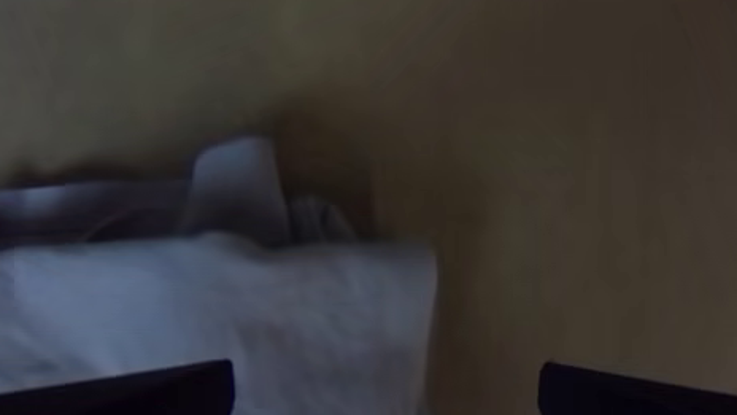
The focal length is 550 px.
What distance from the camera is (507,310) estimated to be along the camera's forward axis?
0.243 m

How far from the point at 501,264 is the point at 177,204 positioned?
14.5cm

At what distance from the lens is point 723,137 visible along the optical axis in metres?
0.284

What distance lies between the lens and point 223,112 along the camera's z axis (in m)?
0.237

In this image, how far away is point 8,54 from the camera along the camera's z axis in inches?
8.59

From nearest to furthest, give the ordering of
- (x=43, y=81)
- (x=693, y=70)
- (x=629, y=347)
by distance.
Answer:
(x=43, y=81) < (x=629, y=347) < (x=693, y=70)

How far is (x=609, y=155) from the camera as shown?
26.7cm

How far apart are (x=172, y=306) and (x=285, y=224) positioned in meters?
0.056

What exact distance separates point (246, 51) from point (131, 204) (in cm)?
8.8

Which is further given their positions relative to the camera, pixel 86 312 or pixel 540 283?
pixel 540 283

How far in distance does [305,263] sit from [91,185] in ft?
0.334

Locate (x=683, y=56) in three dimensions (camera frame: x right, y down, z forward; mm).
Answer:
(193, -96, 290)

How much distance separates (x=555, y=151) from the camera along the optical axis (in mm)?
262

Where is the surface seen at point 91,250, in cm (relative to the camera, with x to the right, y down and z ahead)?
(-10.4, 1.5, 18.8)

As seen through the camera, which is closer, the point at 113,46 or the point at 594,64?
the point at 113,46

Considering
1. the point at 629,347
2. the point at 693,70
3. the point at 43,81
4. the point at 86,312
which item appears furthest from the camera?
the point at 693,70

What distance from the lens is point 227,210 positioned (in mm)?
210

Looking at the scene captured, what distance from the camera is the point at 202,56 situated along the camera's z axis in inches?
9.48

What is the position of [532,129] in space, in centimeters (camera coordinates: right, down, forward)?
(8.1, -3.9, 26.2)

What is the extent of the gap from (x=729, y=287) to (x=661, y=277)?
0.183 ft

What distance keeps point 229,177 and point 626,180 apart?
0.647ft

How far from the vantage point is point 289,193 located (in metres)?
0.236

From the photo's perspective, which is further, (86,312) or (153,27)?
(153,27)
